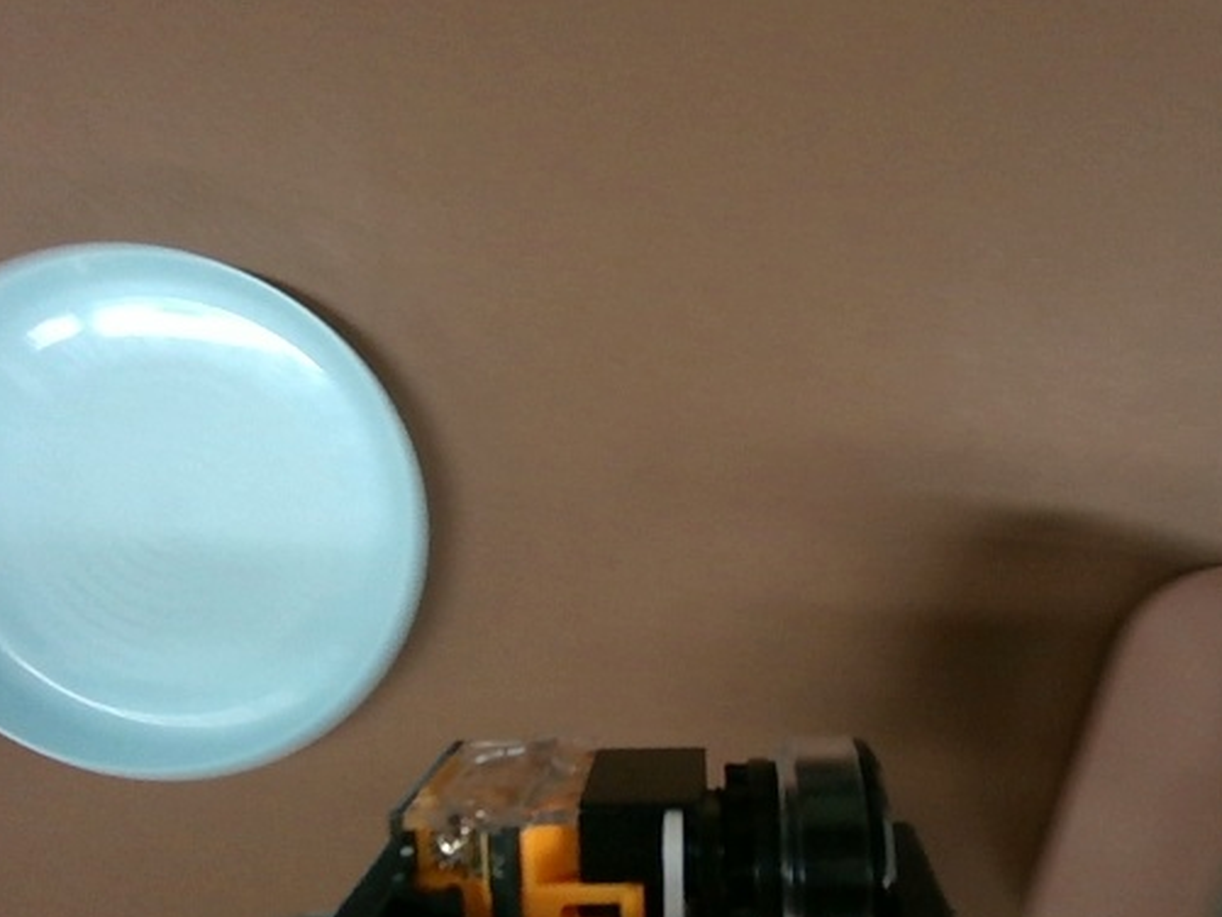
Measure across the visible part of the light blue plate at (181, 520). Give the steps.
Real span ≈ 18.4 cm
Opposite edges: (178, 252), (178, 776)
Span in the image = 776 - 252 = 524 px
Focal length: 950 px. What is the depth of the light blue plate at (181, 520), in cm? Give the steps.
Distance = focal length · real span / span in the image = 950 · 18.4 / 524 = 33.4 cm
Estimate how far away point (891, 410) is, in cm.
36.3
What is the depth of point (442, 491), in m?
0.349
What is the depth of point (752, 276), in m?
0.350
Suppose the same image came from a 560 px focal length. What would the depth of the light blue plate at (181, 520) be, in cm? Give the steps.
Distance = focal length · real span / span in the image = 560 · 18.4 / 524 = 19.7 cm
